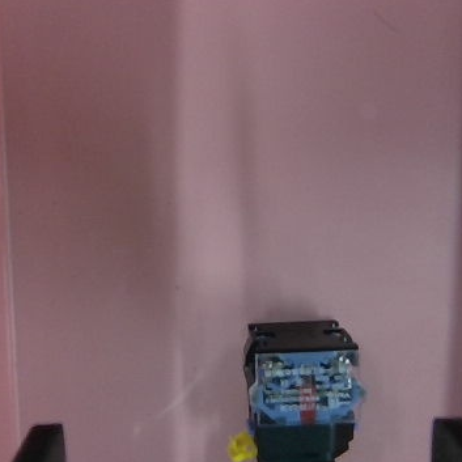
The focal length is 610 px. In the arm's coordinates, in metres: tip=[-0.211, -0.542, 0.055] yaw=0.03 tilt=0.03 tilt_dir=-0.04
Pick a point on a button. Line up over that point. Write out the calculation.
Button: at (301, 418)
Spot straight below the gripper: (229, 363)
Offset right in the picture ~ 0.019 m
Offset up in the picture ~ -0.007 m
Picture right, in the arm's axes = (cos(yaw), sin(yaw)) = (cos(0.03), sin(0.03)) = (1.000, 0.030)
Picture up, in the arm's axes = (-sin(yaw), cos(yaw)) = (-0.030, 1.000)
Move = offset right * picture right + offset up * picture up = 0.019 * (1.000, 0.030) + (-0.007) * (-0.030, 1.000) = (0.019, -0.006) m
New position = tip + move = (-0.211, -0.542) + (0.019, -0.006) = (-0.192, -0.548) m
Length of the move = sqrt(0.019**2 + (-0.006)**2) = 0.01992 m
Lined up already (within 0.02 m)? 0.01992 < 0.02, so yes
